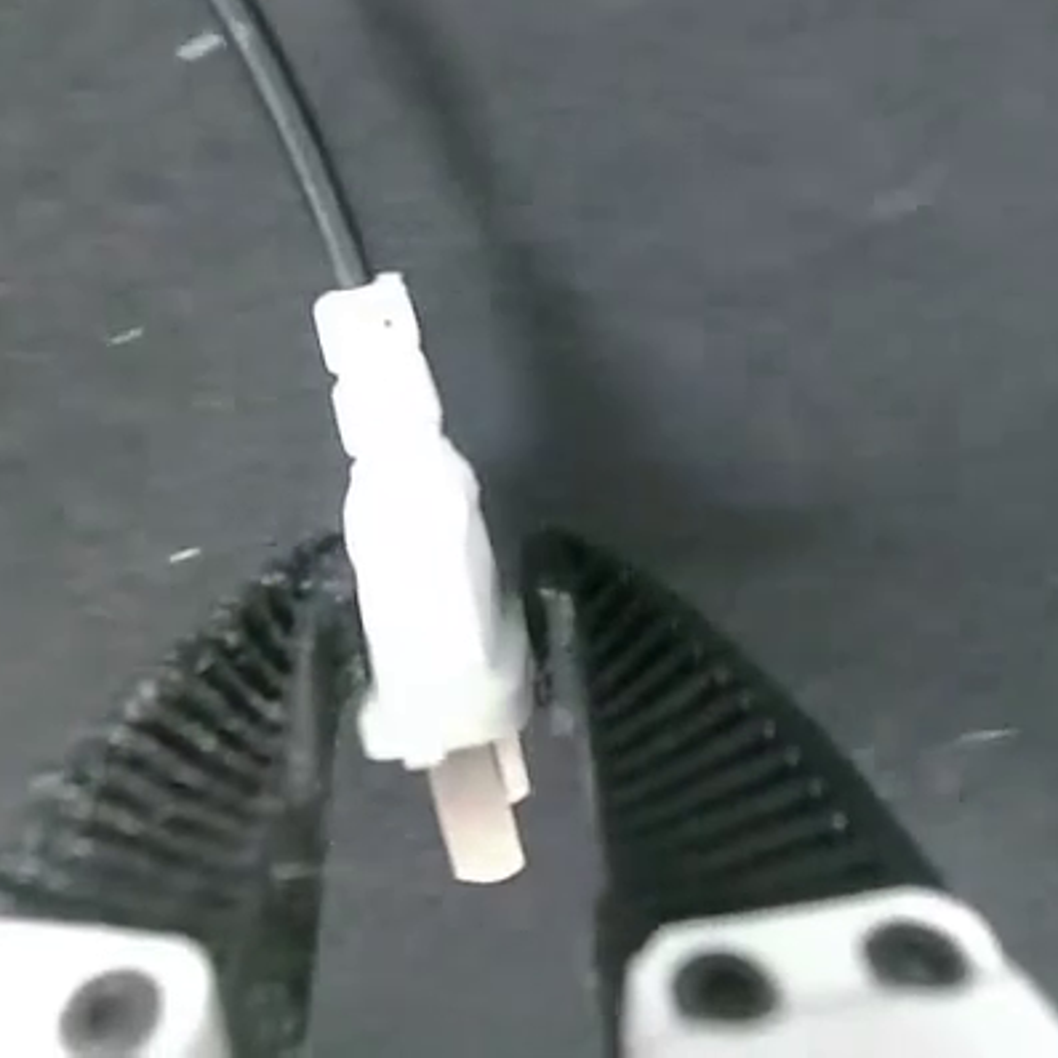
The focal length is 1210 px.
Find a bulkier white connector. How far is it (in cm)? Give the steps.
Position in the image: (446, 704)
Edge pixels: (358, 587), (496, 572)
Size in pixels = √((496 - 358)² + (587 - 572)²) = 139 px
Actual size ≈ 1.3 cm
Distance = focal length · actual size / size in pixels = 1210 · 1.3 / 139 = 11.3 cm
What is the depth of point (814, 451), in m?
0.128
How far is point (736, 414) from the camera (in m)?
0.127
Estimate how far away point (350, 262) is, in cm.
11.2
